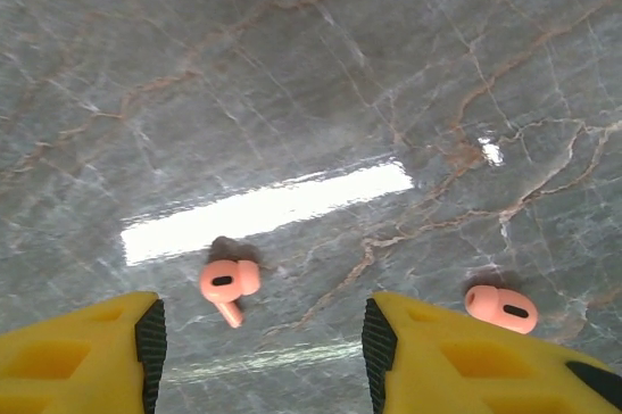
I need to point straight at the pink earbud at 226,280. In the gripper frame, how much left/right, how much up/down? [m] left: 0.013; down: 0.040
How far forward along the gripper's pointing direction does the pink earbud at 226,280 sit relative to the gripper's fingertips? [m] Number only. 0.053
